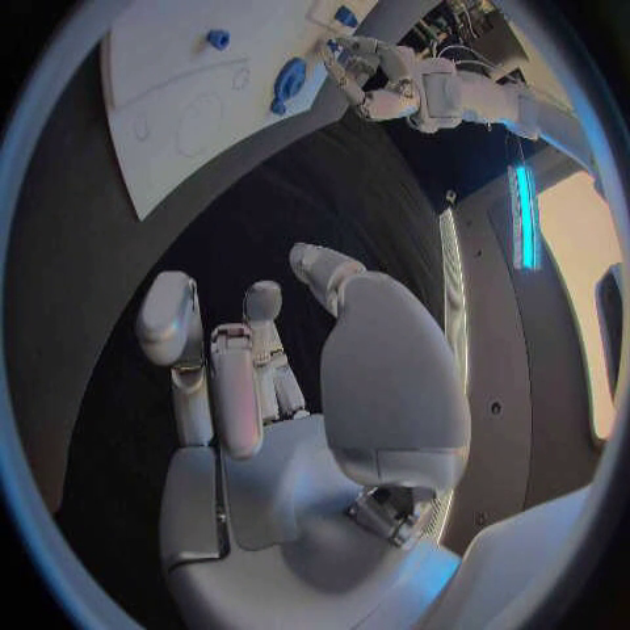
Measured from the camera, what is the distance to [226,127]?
0.163 meters

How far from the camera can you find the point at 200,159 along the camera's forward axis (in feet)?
0.538

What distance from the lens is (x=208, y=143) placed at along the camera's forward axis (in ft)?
0.512
